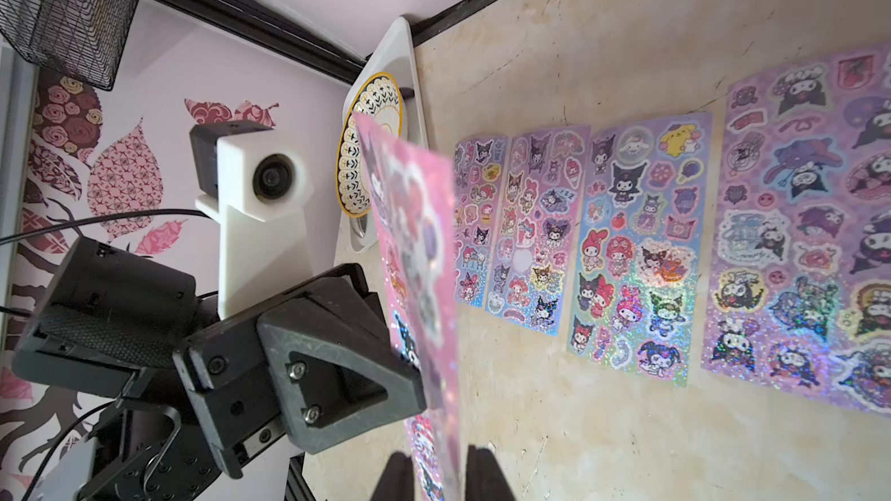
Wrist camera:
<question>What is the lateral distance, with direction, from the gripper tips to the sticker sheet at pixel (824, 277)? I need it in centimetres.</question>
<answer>19.8 centimetres right</answer>
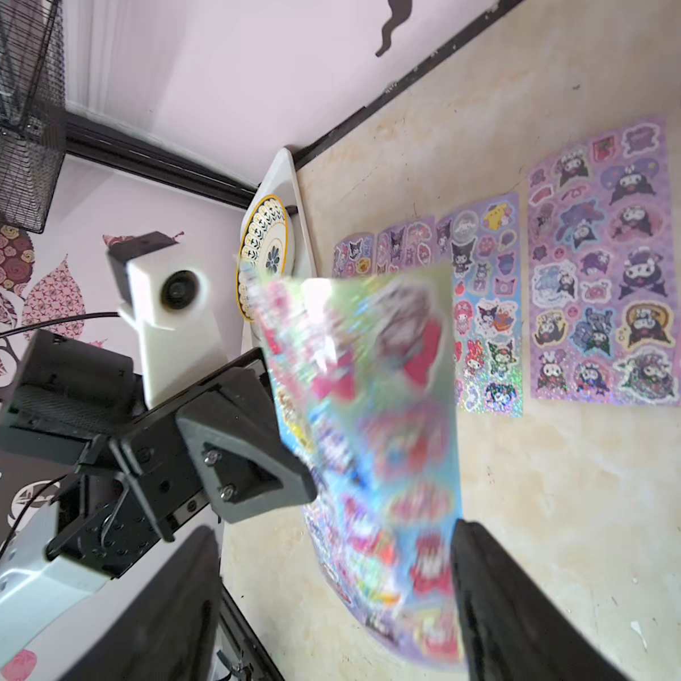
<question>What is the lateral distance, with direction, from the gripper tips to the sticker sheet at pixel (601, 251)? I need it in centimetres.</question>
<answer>17.4 centimetres right</answer>
